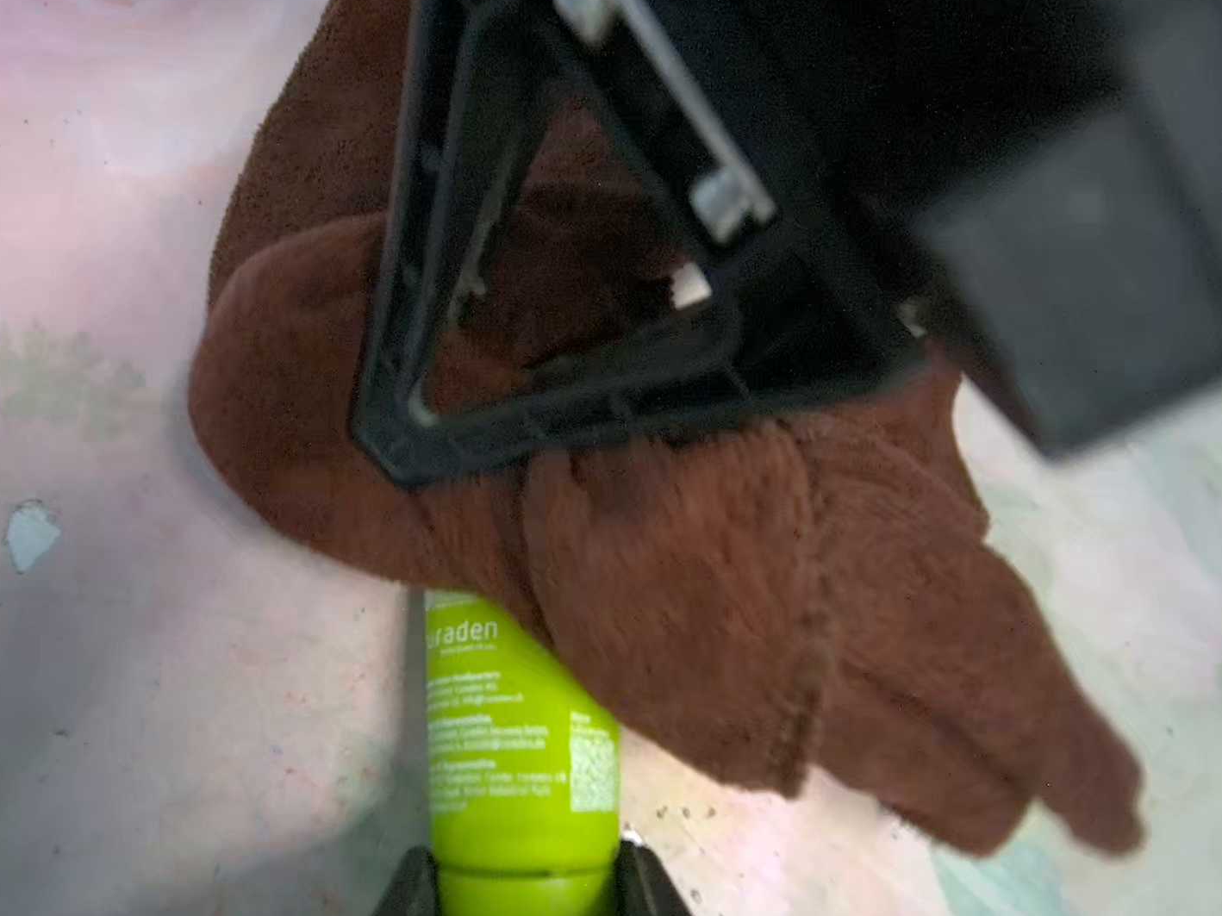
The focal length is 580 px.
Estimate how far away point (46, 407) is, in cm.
11.6
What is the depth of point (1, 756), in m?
0.101
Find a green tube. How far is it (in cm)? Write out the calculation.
Position in the image: (525, 743)
Edges: (431, 801), (618, 798)
Apparent span = √((618 - 431)² + (801 - 798)²) = 187 px
Real span ≈ 2.8 cm
Distance from the camera = focal length × real span / apparent span = 580 × 2.8 / 187 = 8.7 cm
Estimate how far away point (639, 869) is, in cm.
8.4
